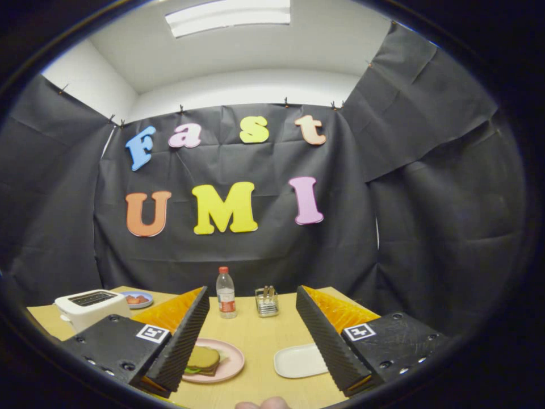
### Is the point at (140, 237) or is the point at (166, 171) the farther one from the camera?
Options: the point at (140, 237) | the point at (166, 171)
the point at (166, 171)

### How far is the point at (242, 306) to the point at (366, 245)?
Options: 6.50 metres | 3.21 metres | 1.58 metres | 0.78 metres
0.78 metres

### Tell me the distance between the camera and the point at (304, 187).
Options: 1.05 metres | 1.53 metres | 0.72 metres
1.05 metres

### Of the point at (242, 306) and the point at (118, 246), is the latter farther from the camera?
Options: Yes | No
Yes

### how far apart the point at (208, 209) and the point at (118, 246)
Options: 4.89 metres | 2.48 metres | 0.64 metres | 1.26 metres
0.64 metres

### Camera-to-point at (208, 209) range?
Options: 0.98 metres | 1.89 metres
0.98 metres

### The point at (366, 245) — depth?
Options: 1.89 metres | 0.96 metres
0.96 metres

